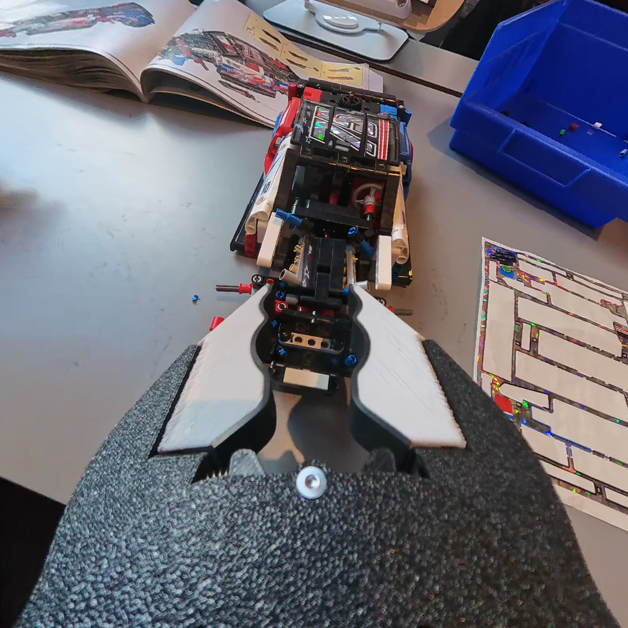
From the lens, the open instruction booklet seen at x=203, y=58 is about twenty-eight centimetres away.
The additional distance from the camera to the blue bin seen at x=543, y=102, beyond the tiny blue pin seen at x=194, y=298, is twenty-four centimetres.
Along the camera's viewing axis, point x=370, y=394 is seven centimetres out.
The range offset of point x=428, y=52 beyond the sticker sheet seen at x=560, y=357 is twenty-six centimetres.
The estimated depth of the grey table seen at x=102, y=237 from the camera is twenty centimetres.
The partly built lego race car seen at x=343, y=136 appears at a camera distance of eighteen centimetres.
